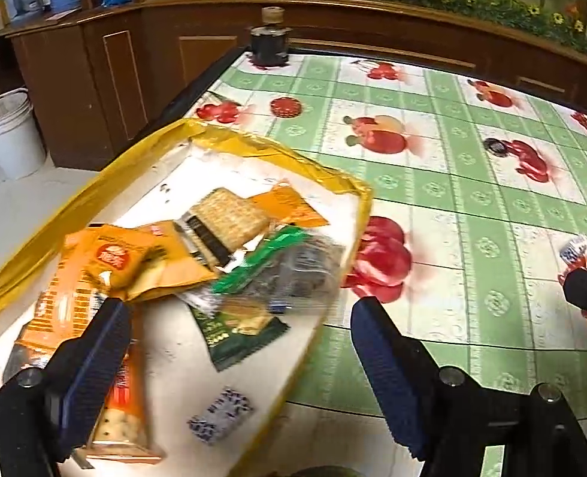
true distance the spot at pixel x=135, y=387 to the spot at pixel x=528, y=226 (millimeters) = 358
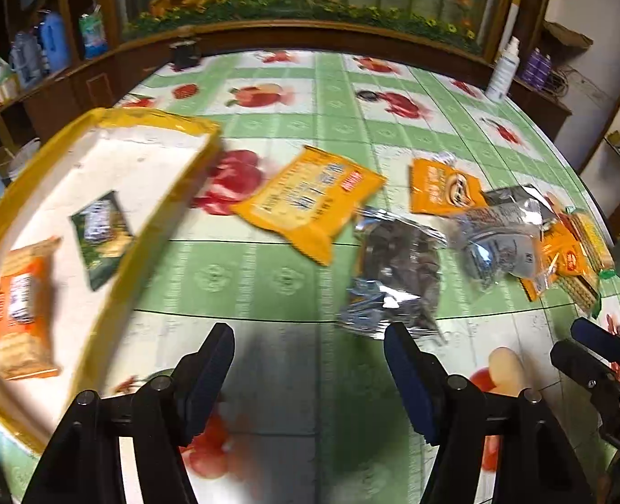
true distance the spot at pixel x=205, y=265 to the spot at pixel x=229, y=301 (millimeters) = 33
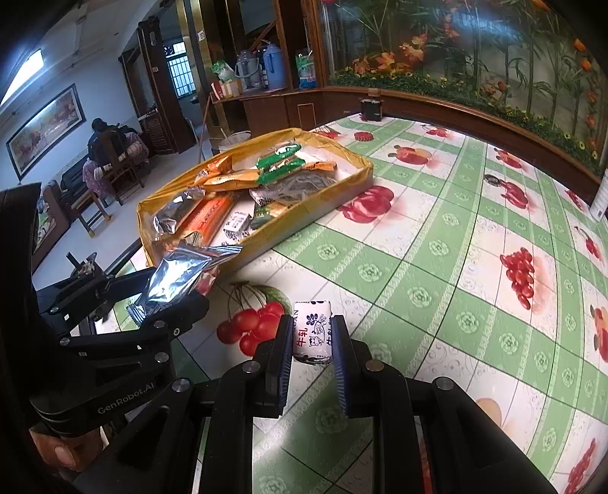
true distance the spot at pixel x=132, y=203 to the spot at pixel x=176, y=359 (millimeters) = 2854
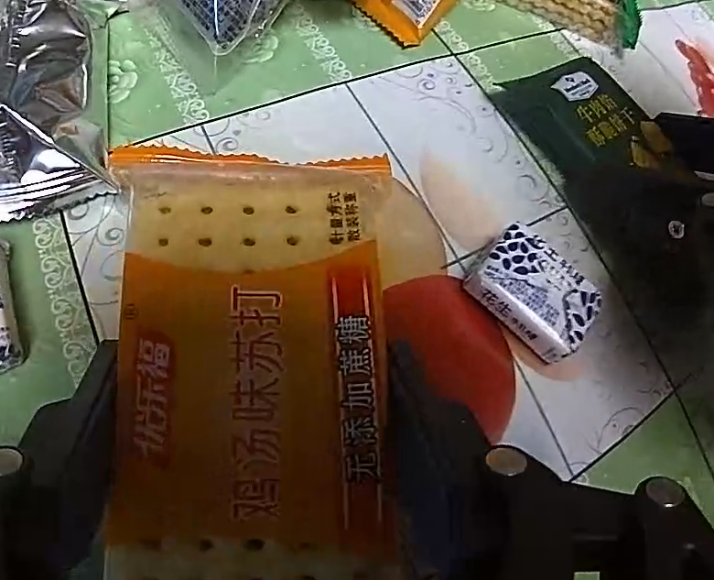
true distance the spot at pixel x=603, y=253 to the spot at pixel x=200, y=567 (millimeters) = 141
